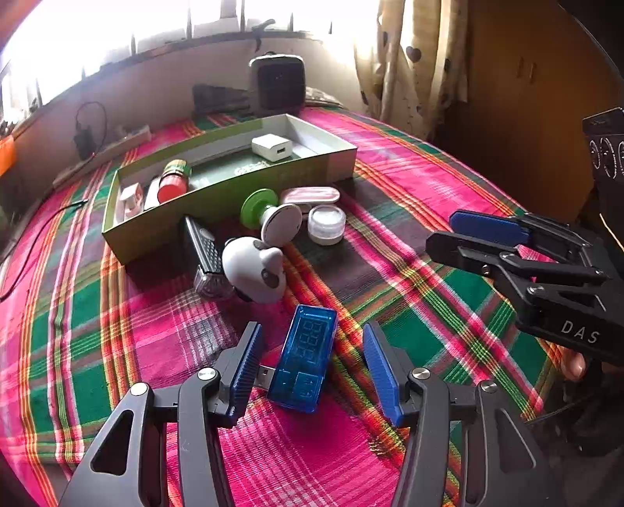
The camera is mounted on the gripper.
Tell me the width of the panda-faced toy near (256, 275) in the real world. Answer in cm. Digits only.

3.4

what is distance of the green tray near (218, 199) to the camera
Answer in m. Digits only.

0.171

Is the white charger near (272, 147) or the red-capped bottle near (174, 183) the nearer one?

red-capped bottle

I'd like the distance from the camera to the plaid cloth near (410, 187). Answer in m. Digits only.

0.239

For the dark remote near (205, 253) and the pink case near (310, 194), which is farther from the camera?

pink case

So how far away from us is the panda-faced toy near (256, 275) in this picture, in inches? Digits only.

5.0

